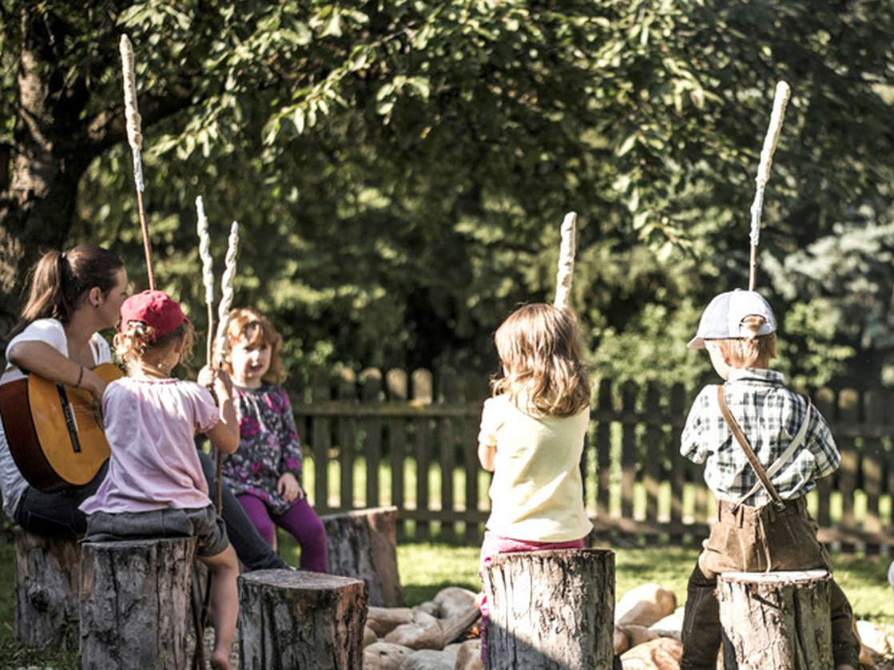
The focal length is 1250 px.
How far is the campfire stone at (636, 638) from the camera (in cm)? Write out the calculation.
Edge pixels: (614, 653), (656, 632)
True size ≈ 22.9 cm
Size in the image = √((656 − 614)² + (653 − 632)²) = 47 px
Distance = focal length × true size ÷ size in the image = 1250 × 22.9 ÷ 47 = 609.0 cm
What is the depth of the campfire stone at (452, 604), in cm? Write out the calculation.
Edge pixels: (435, 609), (477, 593)
True size ≈ 25.0 cm
Size in the image = √((477 − 435)² + (609 − 593)²) = 45 px
Distance = focal length × true size ÷ size in the image = 1250 × 25.0 ÷ 45 = 694.4 cm
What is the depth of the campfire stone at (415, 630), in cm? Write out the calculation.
Edge pixels: (383, 639), (444, 638)
True size ≈ 30.1 cm
Size in the image = √((444 − 383)² + (639 − 638)²) = 61 px
Distance = focal length × true size ÷ size in the image = 1250 × 30.1 ÷ 61 = 616.8 cm
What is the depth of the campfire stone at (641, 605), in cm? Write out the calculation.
Edge pixels: (615, 605), (677, 605)
True size ≈ 32.5 cm
Size in the image = 677 − 615 = 62 px
Distance = focal length × true size ÷ size in the image = 1250 × 32.5 ÷ 62 = 655.2 cm
